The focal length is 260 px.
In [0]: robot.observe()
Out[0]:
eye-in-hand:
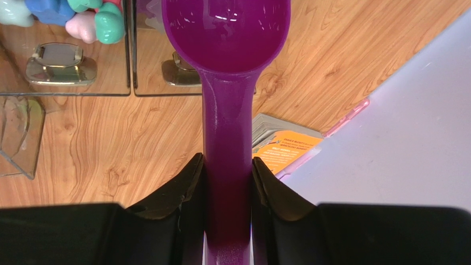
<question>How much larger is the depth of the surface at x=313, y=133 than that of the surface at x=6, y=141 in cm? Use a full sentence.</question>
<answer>The range offset of the surface at x=313, y=133 beyond the surface at x=6, y=141 is 19.7 centimetres.</answer>
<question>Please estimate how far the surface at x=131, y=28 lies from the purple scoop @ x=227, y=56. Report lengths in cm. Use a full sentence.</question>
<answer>The straight-line distance between the surface at x=131, y=28 and the purple scoop @ x=227, y=56 is 11.0 centimetres.</answer>
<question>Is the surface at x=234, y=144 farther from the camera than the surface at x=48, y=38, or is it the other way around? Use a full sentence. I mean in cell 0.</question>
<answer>Of the surface at x=234, y=144 and the surface at x=48, y=38, the one with the larger depth is the surface at x=48, y=38.</answer>
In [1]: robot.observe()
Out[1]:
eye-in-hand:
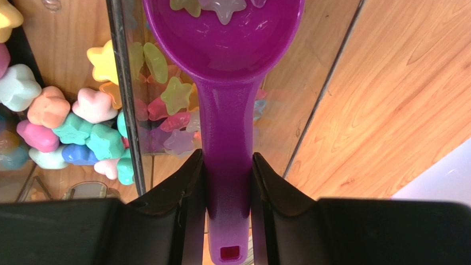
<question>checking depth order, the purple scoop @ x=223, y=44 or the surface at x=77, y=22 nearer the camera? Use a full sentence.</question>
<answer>Between the purple scoop @ x=223, y=44 and the surface at x=77, y=22, the one that comes first in depth is the purple scoop @ x=223, y=44.</answer>
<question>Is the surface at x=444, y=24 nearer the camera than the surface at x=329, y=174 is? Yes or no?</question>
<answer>Yes</answer>
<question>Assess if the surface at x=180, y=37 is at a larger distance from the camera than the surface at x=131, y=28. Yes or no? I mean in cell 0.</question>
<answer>No</answer>
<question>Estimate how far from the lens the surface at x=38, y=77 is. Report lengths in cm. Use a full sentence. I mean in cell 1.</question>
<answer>Looking through the camera, the surface at x=38, y=77 is about 14.0 centimetres away.</answer>
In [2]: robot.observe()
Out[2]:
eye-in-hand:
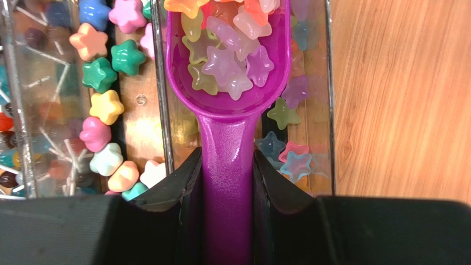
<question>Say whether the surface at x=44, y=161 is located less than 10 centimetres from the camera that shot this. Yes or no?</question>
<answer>No</answer>
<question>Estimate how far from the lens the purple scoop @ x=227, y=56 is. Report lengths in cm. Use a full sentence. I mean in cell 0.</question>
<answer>The scene depth at the purple scoop @ x=227, y=56 is 9.6 centimetres.</answer>
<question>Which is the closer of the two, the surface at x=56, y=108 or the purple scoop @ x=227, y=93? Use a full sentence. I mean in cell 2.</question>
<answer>Between the surface at x=56, y=108 and the purple scoop @ x=227, y=93, the lens is nearest to the purple scoop @ x=227, y=93.</answer>
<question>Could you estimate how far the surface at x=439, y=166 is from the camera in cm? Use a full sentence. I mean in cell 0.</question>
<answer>Along the camera's viewing axis, the surface at x=439, y=166 is 29.8 centimetres out.</answer>
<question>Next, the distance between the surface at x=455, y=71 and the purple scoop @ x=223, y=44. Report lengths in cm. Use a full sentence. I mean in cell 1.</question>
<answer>Measured point to point, the surface at x=455, y=71 and the purple scoop @ x=223, y=44 are 20.6 centimetres apart.</answer>
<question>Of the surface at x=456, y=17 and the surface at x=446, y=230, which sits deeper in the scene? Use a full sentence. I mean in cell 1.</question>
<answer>From the camera's viewpoint, the farther of the surface at x=456, y=17 and the surface at x=446, y=230 is the surface at x=456, y=17.</answer>
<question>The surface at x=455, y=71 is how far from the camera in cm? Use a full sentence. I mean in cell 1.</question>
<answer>The range from the camera to the surface at x=455, y=71 is 20.0 centimetres.</answer>
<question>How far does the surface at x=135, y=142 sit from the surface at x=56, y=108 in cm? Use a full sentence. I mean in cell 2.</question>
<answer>The actual distance between the surface at x=56, y=108 and the surface at x=135, y=142 is close to 5.6 centimetres.</answer>
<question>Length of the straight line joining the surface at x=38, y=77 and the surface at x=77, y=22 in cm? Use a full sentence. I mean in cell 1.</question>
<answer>A string stretched from the surface at x=38, y=77 to the surface at x=77, y=22 would measure 4.3 centimetres.</answer>
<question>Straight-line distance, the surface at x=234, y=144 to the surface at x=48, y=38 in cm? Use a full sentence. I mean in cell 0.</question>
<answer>The direct distance between the surface at x=234, y=144 and the surface at x=48, y=38 works out to 16.3 centimetres.</answer>
